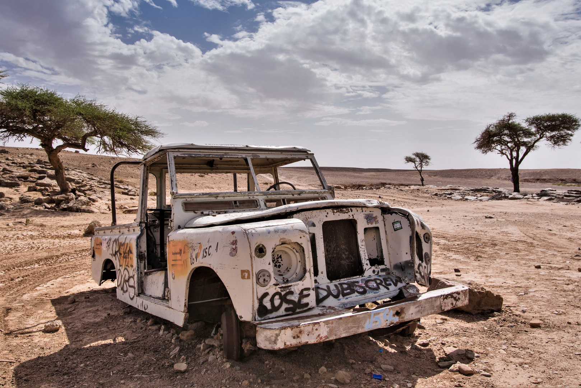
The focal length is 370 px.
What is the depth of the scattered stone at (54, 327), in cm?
418.4
